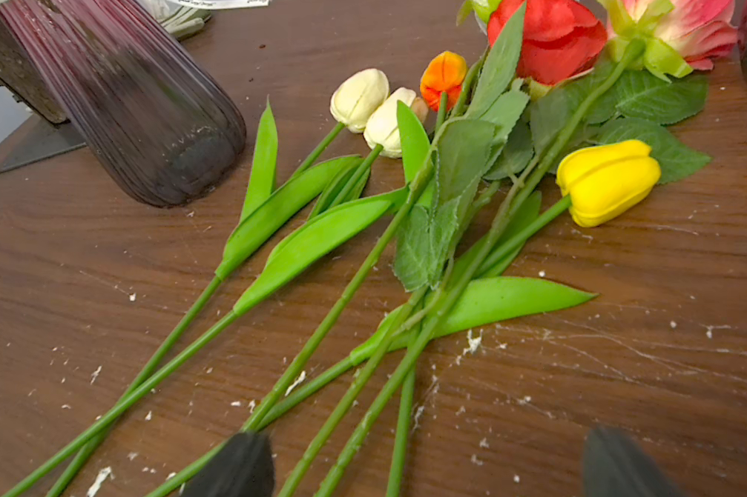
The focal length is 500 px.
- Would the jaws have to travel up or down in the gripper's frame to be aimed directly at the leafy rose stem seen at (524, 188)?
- Down.
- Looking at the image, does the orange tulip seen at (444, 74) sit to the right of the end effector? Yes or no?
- Yes.
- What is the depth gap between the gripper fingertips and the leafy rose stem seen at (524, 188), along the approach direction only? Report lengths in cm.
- About 15.9 cm.
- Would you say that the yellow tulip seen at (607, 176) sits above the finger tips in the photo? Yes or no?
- Yes.
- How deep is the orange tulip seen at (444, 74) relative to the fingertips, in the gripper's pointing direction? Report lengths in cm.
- About 25.8 cm.
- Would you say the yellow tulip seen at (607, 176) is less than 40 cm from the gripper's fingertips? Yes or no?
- Yes.
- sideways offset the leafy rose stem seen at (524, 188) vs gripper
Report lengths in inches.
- Right 2.3 in.
